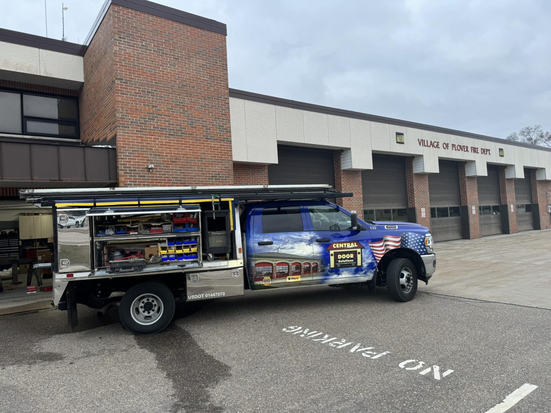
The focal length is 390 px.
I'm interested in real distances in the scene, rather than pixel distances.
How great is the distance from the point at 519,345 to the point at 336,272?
10.1 feet

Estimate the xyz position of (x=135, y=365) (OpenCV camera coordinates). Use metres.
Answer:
(-1.72, 1.95, 4.83)

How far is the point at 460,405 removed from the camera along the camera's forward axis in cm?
348

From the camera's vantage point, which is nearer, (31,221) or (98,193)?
(98,193)

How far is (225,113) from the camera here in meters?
11.6

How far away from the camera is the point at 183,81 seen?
10914 millimetres

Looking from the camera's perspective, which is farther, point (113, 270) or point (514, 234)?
point (514, 234)

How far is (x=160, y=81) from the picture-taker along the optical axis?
1056 cm

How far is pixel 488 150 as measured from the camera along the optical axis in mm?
23328

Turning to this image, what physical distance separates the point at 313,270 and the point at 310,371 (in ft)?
9.45

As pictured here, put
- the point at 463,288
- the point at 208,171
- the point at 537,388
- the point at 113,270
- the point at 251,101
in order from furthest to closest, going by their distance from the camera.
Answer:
the point at 251,101, the point at 208,171, the point at 463,288, the point at 113,270, the point at 537,388

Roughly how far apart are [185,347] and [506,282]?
25.3ft

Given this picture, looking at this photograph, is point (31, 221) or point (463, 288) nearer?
point (463, 288)

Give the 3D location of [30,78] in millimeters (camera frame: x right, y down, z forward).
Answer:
(-6868, -3582, 11047)

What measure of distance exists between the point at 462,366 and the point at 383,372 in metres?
0.91

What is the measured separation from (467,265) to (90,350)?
35.9ft

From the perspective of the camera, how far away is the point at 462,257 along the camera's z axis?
14.4 m

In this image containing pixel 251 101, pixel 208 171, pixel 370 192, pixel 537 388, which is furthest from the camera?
pixel 370 192

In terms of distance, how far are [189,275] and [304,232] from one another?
7.20ft

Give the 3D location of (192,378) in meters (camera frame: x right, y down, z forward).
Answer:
(-0.91, 1.90, 4.34)

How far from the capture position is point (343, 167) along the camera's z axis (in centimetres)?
1652

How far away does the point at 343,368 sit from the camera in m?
4.43

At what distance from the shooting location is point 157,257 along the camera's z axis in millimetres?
6363
